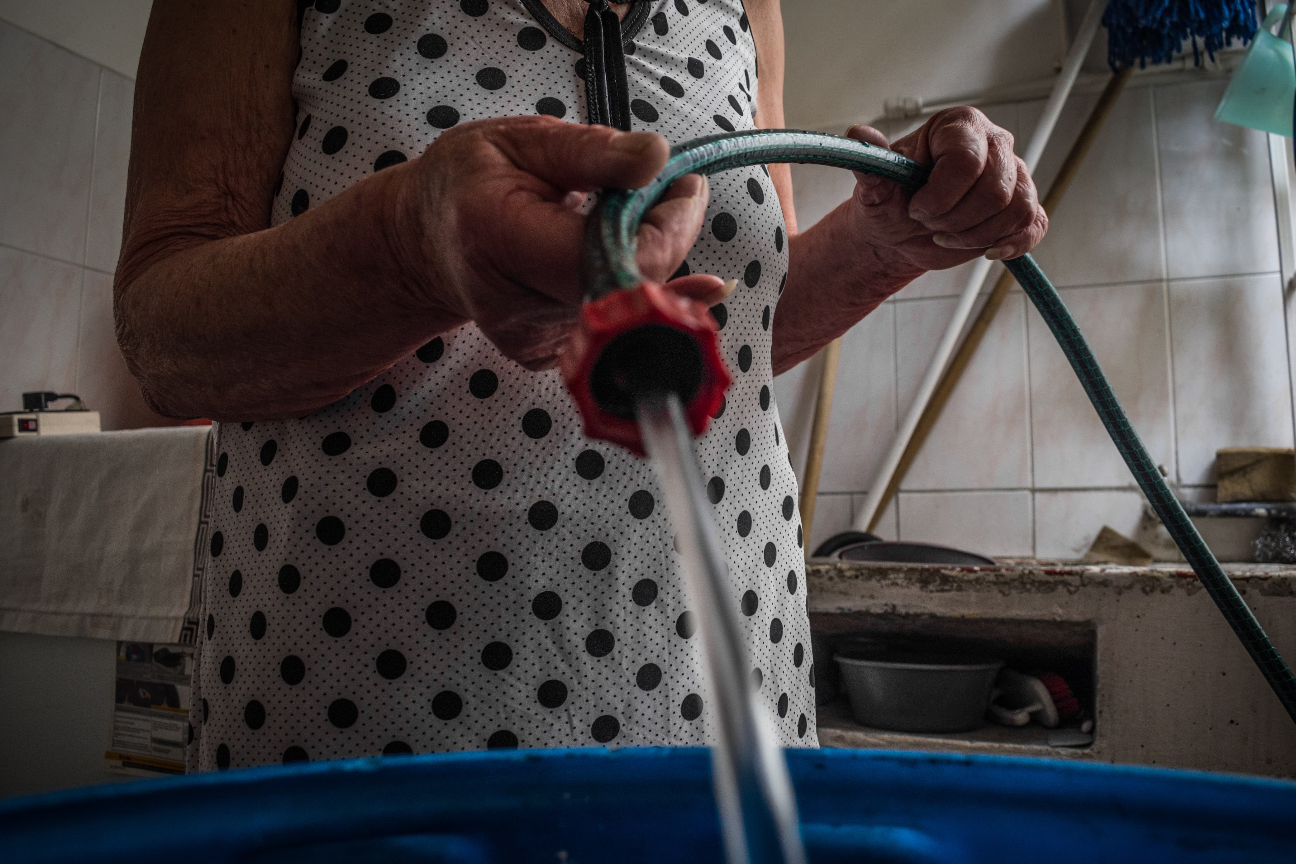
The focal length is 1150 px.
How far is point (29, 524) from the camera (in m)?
1.442
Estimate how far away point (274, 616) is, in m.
0.716
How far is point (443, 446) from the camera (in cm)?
71.4
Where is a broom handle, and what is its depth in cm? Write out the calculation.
Location: (999, 293)
Opposite edges: (871, 530), (1128, 68)
Apparent size = √((1128 - 871)² + (530 - 68)²) = 529 px
True size ≈ 85.0 cm
Depth = focal length · true size / apparent size = 1150 · 85.0 / 529 = 184.8 cm
